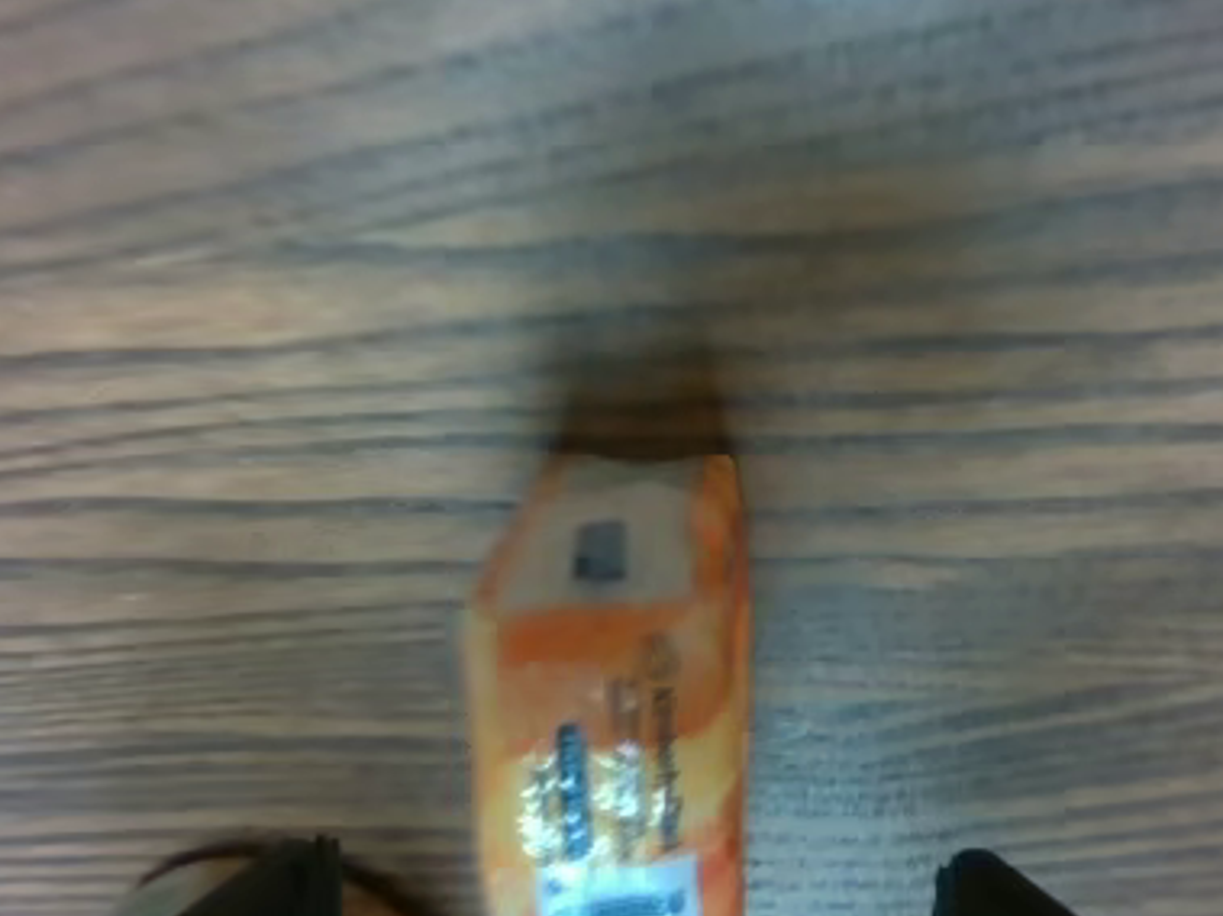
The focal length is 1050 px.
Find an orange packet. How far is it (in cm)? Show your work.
Location: (611, 601)
Edge pixels: (475, 777), (743, 777)
Size in pixels = 743 − 475 = 268 px
Physical size ≈ 2.6 cm
Depth = focal length × physical size ÷ size in pixels = 1050 × 2.6 ÷ 268 = 10.2 cm
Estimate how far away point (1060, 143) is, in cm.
12.4
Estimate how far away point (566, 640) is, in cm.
9.4
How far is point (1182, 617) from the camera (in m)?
0.14
